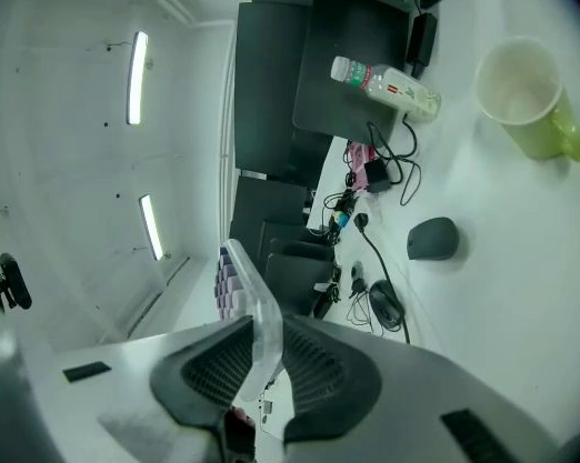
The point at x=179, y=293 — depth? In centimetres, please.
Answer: About 300 centimeters
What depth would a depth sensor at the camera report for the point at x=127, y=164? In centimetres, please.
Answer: About 177 centimeters
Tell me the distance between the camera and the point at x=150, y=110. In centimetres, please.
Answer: About 184 centimeters
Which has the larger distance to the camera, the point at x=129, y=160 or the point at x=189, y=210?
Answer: The point at x=189, y=210
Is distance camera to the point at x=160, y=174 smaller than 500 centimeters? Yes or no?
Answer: Yes
